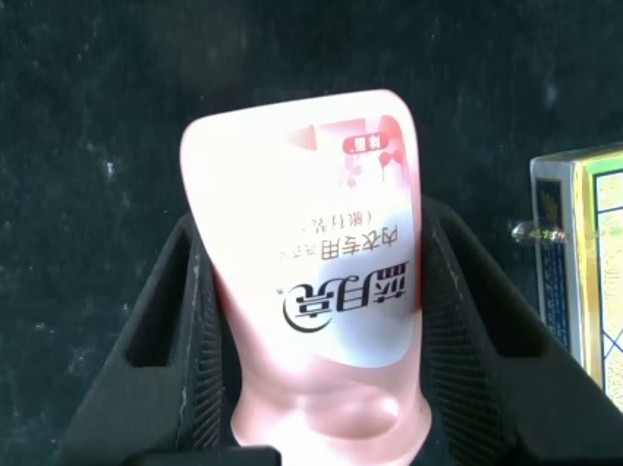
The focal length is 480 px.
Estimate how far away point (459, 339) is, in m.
0.085
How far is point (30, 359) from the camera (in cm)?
12.4
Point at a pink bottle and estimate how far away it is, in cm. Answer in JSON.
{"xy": [301, 169], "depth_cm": 9.2}
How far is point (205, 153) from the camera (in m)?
0.093
